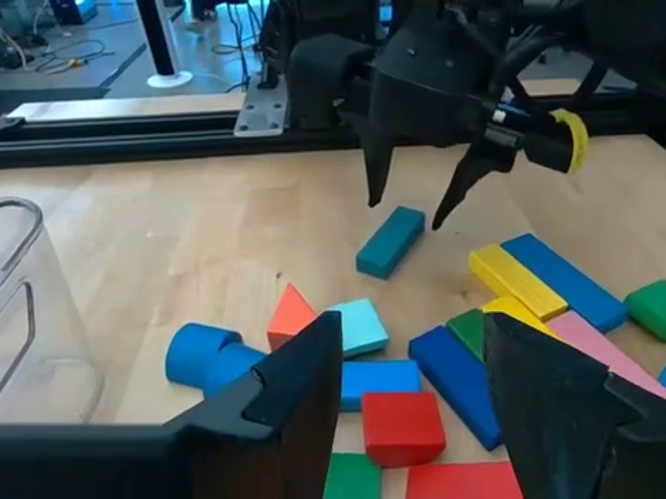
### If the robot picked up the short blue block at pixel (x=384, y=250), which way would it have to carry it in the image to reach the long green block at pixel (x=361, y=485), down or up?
down

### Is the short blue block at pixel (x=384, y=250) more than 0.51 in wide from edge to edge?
yep

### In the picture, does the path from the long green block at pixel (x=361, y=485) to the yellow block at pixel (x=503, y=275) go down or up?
up

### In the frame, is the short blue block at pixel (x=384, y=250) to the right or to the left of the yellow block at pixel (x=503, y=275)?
left

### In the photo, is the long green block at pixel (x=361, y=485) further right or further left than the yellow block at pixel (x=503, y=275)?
left

